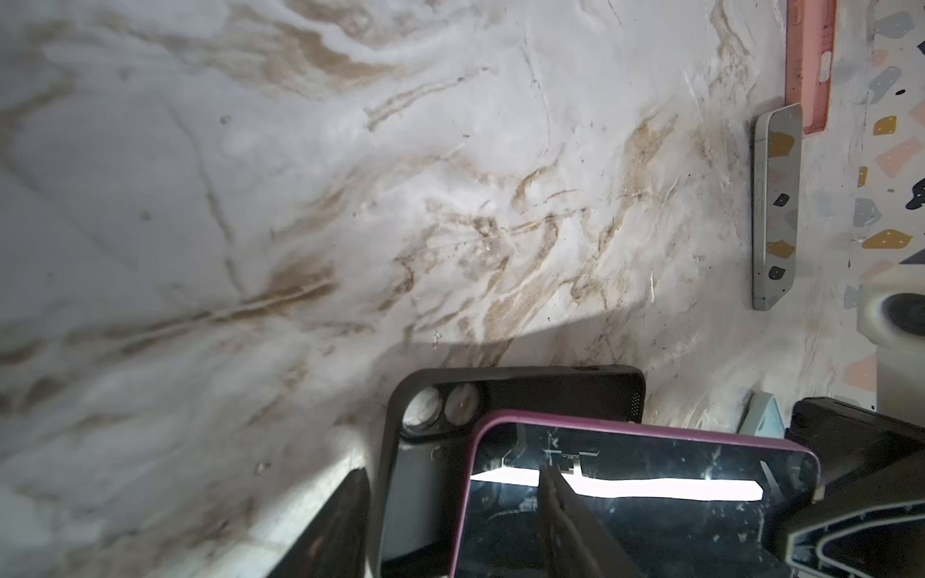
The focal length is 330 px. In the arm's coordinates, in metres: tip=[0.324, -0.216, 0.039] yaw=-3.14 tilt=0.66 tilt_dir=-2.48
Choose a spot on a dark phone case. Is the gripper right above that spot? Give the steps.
Dark phone case: at (422, 476)
Where the gripper would land: (411, 447)
Gap right in the picture ≈ 0.005 m
Gap up in the picture ≈ -0.013 m
Picture right, in the arm's axes = (cos(yaw), sin(yaw)) = (cos(-3.14), sin(-3.14)) = (-1.000, -0.002)
Picture up, in the arm's axes = (-sin(yaw), cos(yaw)) = (0.002, -1.000)
Move = gap right × picture right + gap up × picture up = 0.005 × (-1.000, -0.002) + (-0.013) × (0.002, -1.000) = (-0.005, 0.013) m
Goal = tip + move = (0.324, -0.216) + (-0.005, 0.013) = (0.319, -0.203) m
Distance to move = √((-0.005)² + 0.013²) = 0.014 m
Lined up (within 0.02 m)? 0.014 < 0.02, so yes
